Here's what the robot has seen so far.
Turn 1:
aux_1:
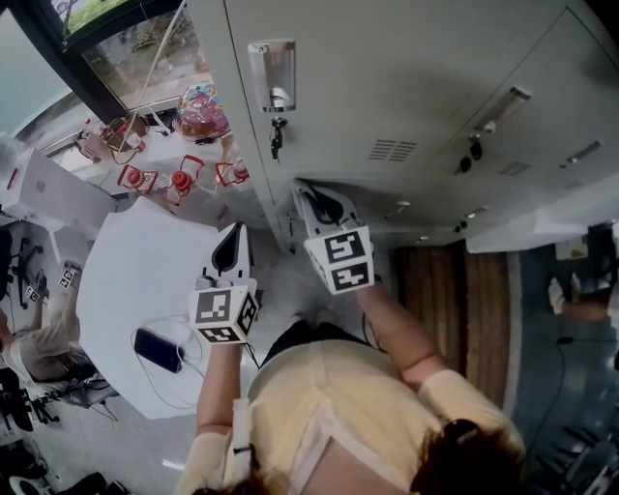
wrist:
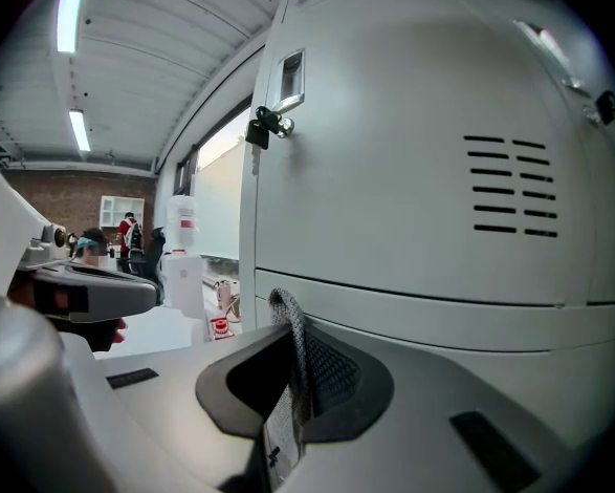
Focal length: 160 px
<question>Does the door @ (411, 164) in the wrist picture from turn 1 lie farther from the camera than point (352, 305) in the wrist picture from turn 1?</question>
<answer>Nope.</answer>
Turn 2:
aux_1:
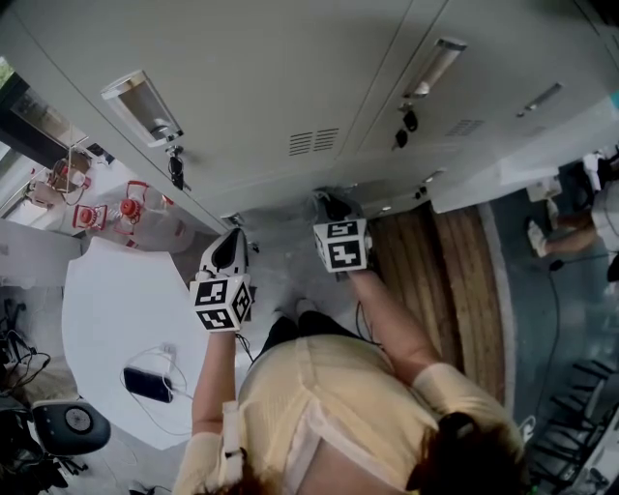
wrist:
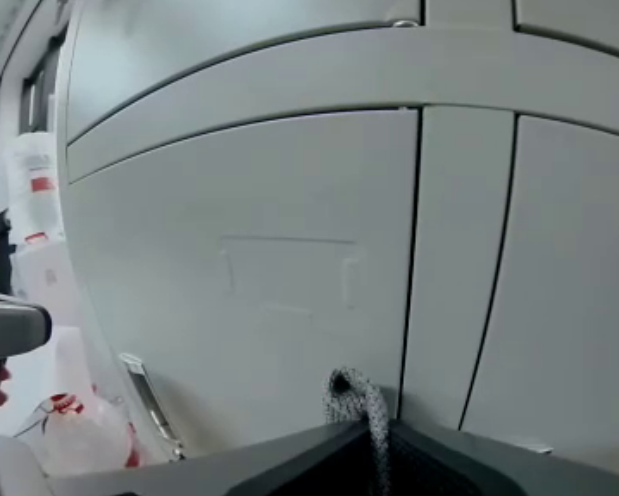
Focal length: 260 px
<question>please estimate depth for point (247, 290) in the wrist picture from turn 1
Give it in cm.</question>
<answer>The z-distance from the camera to point (247, 290) in the wrist picture from turn 1 is 16.8 cm.</answer>
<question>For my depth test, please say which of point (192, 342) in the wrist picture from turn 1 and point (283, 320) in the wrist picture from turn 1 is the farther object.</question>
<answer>Comparing point (192, 342) in the wrist picture from turn 1 with point (283, 320) in the wrist picture from turn 1, the object at greater depth is point (192, 342) in the wrist picture from turn 1.</answer>
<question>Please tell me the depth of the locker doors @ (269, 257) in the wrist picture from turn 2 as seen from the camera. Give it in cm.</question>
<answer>The distance from the camera to the locker doors @ (269, 257) in the wrist picture from turn 2 is 11.3 cm.</answer>
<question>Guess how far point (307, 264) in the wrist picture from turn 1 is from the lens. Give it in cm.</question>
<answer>The depth at point (307, 264) in the wrist picture from turn 1 is 12.5 cm.</answer>
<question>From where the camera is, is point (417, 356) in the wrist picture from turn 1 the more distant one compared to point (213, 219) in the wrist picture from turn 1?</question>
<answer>Nope.</answer>
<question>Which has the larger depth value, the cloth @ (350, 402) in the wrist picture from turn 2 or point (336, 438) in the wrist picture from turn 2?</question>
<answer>Of the cloth @ (350, 402) in the wrist picture from turn 2 and point (336, 438) in the wrist picture from turn 2, the more distant from the viewpoint is the cloth @ (350, 402) in the wrist picture from turn 2.</answer>
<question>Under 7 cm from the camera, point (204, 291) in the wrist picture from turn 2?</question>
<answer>Nope.</answer>
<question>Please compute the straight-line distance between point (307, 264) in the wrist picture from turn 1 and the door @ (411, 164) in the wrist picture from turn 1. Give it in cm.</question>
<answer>From point (307, 264) in the wrist picture from turn 1 to the door @ (411, 164) in the wrist picture from turn 1 it is 10.2 cm.</answer>
